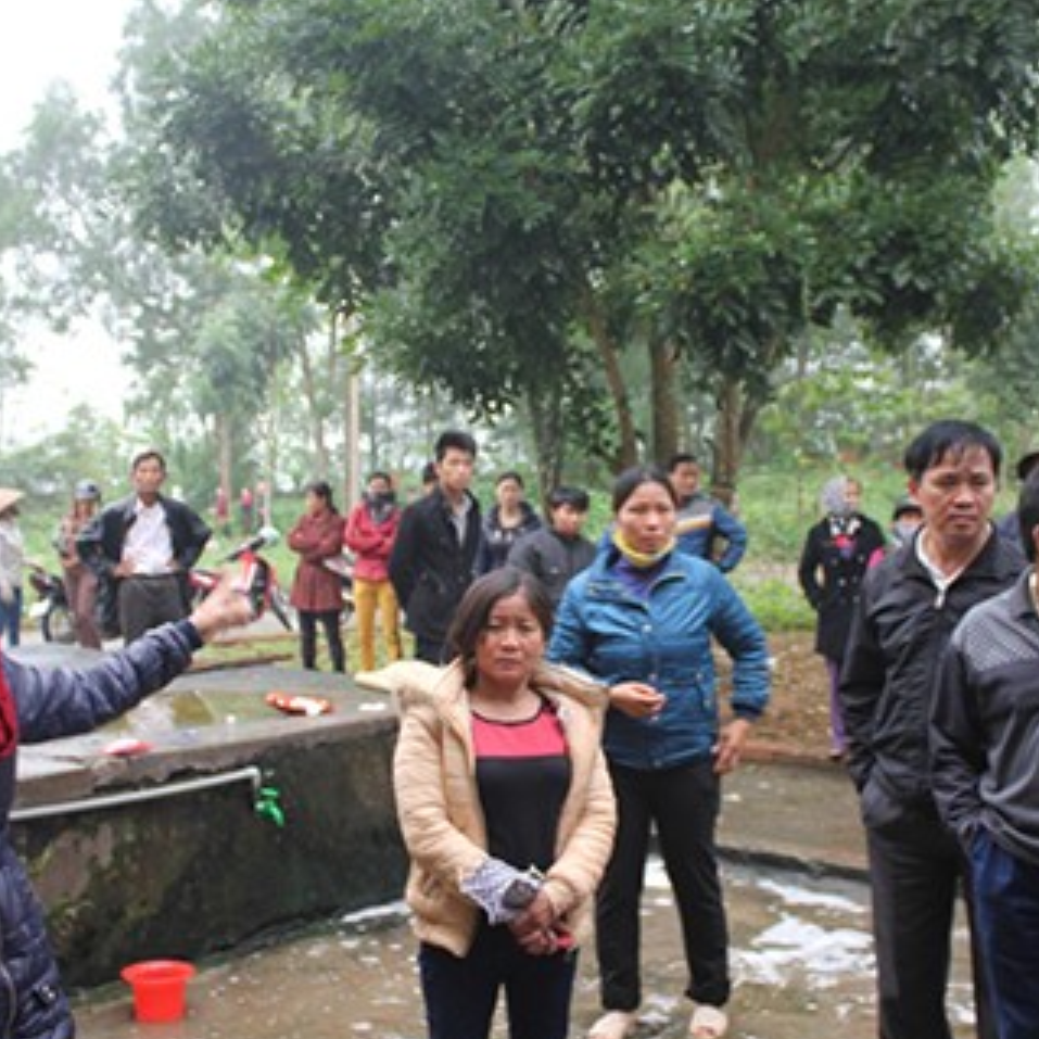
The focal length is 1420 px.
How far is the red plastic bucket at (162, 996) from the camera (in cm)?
454.7
